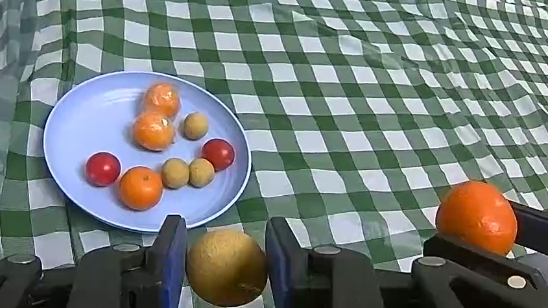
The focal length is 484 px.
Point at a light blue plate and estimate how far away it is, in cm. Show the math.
Pixel: (87, 126)
Endpoints: (43, 153), (250, 153)
Size in the image = 250 − 43 = 207 px
True size ≈ 19.8 cm
Distance = focal length × true size ÷ size in the image = 484 × 19.8 ÷ 207 = 46.3 cm
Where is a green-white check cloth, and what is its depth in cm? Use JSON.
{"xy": [372, 41], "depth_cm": 70.6}
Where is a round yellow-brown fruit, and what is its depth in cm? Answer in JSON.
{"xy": [226, 268], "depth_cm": 12.4}
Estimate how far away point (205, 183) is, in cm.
44.9
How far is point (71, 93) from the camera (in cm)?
46.7
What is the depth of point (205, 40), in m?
0.62
